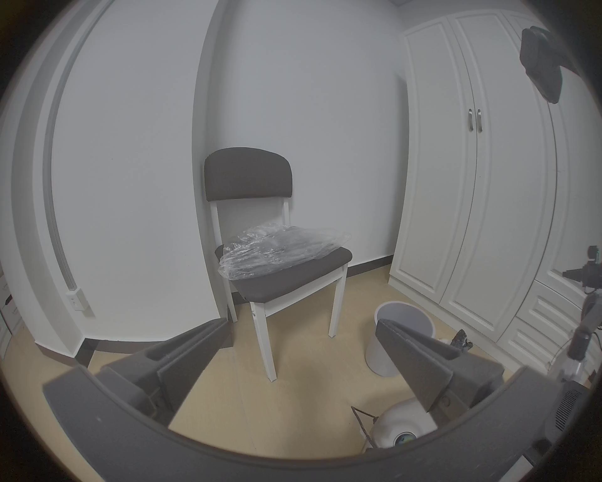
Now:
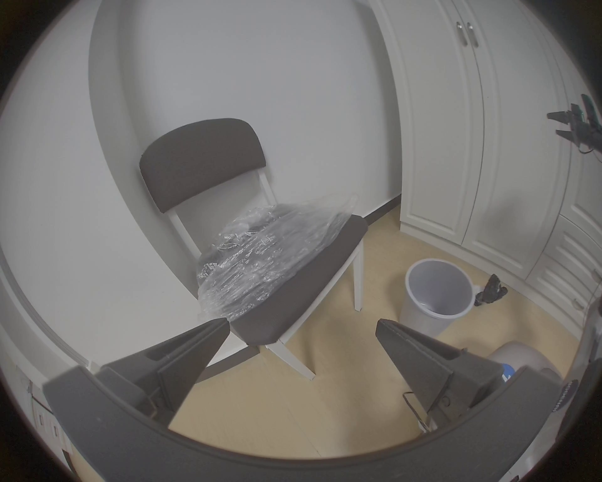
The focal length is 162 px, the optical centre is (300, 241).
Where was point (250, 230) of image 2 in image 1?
[267, 236]
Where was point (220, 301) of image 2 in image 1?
[237, 264]
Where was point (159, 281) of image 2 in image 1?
[187, 244]
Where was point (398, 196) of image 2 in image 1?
[393, 253]
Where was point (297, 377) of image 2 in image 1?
[259, 376]
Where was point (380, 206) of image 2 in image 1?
[375, 259]
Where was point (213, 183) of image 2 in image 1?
[250, 194]
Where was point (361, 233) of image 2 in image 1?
[346, 259]
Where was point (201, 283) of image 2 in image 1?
[225, 253]
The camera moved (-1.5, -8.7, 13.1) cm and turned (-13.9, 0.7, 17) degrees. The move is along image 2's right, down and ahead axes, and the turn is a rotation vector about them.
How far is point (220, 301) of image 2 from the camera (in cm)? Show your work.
In image 1: (237, 264)
Lens distortion: too large to triangulate
Depth ≈ 23.8 cm
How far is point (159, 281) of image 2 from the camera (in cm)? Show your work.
In image 1: (187, 244)
Lens distortion: too large to triangulate
Depth ≈ 30.2 cm
